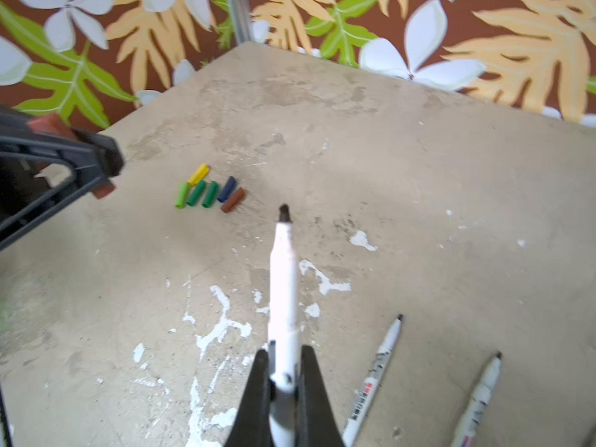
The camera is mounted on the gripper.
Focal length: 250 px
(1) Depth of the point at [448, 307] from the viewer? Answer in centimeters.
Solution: 25.9 cm
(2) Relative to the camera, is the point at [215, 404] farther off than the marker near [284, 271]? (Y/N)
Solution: Y
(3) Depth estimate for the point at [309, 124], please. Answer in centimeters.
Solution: 43.9 cm
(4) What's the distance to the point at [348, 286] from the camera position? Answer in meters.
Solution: 0.278 m
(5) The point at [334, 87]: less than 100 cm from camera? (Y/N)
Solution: Y
